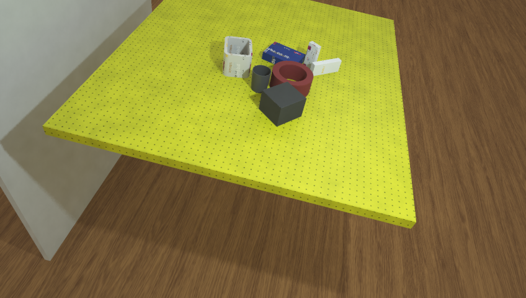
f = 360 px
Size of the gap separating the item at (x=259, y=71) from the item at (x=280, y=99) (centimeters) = 4.5
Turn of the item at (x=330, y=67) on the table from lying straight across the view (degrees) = 27
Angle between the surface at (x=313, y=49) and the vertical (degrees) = 0
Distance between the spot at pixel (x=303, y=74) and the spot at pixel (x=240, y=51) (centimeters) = 19.4
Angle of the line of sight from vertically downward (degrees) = 44
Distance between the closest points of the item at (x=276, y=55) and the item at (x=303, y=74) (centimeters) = 1.6
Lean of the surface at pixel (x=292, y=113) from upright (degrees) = 0
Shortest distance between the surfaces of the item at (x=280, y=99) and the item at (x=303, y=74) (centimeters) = 0.7
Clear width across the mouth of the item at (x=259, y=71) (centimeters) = 4.6
